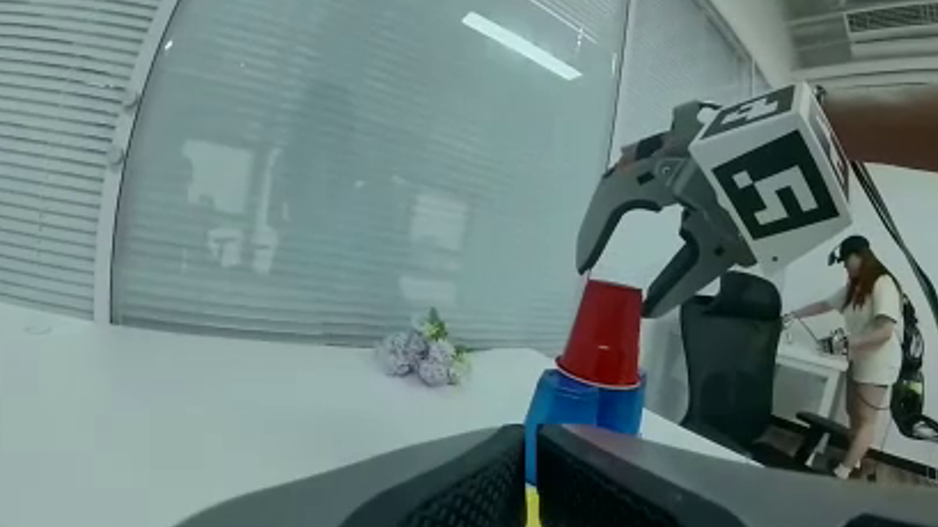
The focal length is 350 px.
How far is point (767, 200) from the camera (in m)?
0.166
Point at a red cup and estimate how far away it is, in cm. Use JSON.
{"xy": [599, 356], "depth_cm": 25.6}
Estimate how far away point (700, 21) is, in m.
1.285
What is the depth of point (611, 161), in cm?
99.7
